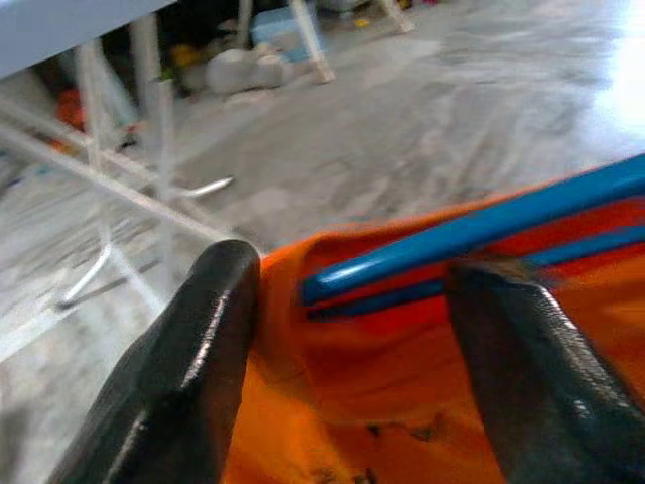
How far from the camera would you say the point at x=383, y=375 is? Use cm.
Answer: ~10.2 centimeters
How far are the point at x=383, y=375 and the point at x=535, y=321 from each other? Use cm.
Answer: ~4.6 centimeters
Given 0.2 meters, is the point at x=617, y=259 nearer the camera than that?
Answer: yes
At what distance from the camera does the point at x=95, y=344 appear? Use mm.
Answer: ~972 millimeters
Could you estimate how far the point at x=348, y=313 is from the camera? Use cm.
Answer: ~9.5 centimeters
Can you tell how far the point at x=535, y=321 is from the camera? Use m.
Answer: ~0.065 meters
